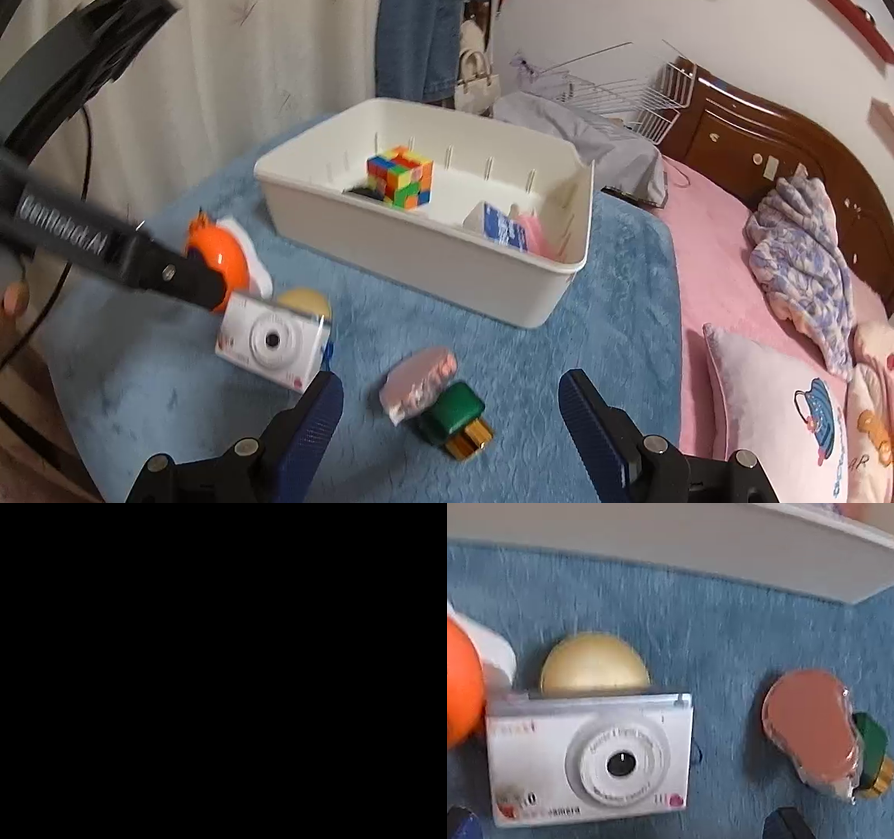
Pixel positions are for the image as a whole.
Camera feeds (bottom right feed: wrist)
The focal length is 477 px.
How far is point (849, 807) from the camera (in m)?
0.253
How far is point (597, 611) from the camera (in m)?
0.248
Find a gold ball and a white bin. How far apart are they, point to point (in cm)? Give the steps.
Gold ball: at (594, 668), depth ≈ 21.8 cm
White bin: at (655, 538), depth ≈ 23.1 cm
Offset across the image ≈ 7.3 cm
Depth offset = 23.1 − 21.8 = 1.3 cm
Total distance = √(offset across the image² + depth offset²) = √(7.3² + 1.3²) = 7.4 cm
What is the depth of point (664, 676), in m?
0.247
